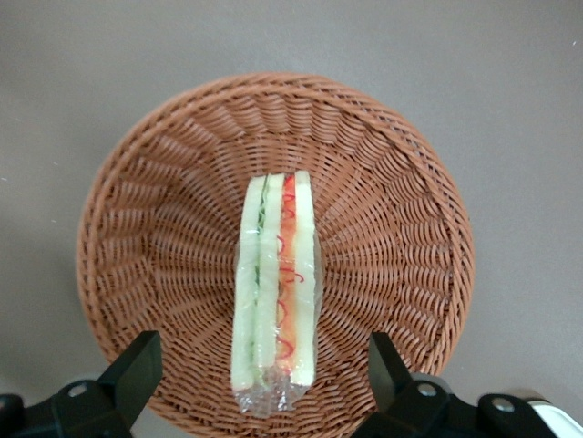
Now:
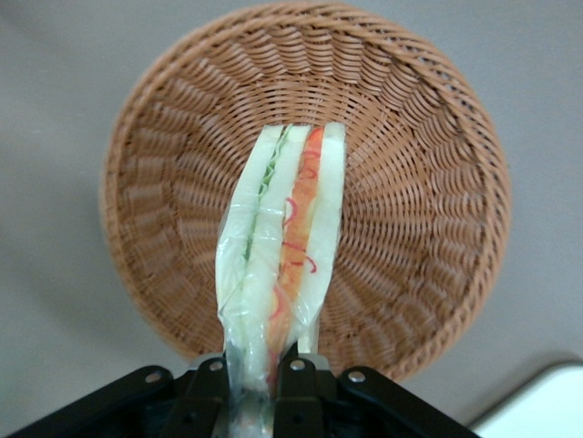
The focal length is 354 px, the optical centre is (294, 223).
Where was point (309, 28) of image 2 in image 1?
[291, 97]
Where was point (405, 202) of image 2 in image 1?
[379, 252]
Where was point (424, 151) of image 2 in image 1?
[395, 206]
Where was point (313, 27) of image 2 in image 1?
[296, 96]
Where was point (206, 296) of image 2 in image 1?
[183, 345]
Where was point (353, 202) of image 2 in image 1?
[331, 253]
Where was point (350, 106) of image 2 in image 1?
[326, 163]
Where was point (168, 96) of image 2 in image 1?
[153, 151]
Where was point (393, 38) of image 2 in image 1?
[367, 109]
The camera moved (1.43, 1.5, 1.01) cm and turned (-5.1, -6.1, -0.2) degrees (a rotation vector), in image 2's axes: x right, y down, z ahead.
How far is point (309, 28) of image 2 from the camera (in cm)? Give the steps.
In image 1: (291, 97)
Lens distortion: small
Without the rotation = (291, 97) rotated by (5.1, 6.1, 0.2) degrees = (330, 60)
Parallax in y = 60 − 28 = 32 px
Pixels from centre = 60 − 223 = -163 px
Depth = (focal length × move down − pixels from centre × move ahead) / parallax = (354 × 1.5 − (-163) × 1.01) / 32 = (531 − (-164.63)) / 32 = 695.63 / 32 = 21.7 cm
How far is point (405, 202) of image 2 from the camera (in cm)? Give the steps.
In image 1: (379, 252)
Lens distortion: small
Without the rotation = (379, 252) rotated by (5.1, 6.1, 0.2) degrees = (420, 221)
Parallax in y = 221 − 202 = 19 px
Pixels from centre = 221 − 223 = -2 px
Depth = (focal length × move down − pixels from centre × move ahead) / parallax = (354 × 1.5 − (-2) × 1.01) / 19 = (531 − (-2.02)) / 19 = 533.02 / 19 = 28.1 cm
